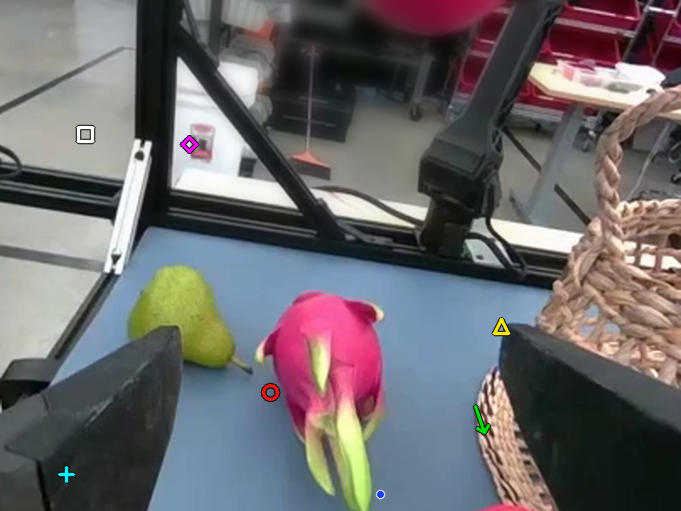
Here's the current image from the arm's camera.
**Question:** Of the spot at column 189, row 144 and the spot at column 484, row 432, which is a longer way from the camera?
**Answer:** spot at column 189, row 144

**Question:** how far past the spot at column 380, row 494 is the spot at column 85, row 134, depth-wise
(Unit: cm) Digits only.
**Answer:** 239.4

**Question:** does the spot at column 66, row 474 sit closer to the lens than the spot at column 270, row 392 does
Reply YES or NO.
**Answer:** YES

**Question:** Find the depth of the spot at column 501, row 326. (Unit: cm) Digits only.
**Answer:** 59.7

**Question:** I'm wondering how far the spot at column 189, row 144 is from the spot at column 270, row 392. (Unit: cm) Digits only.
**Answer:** 200.5

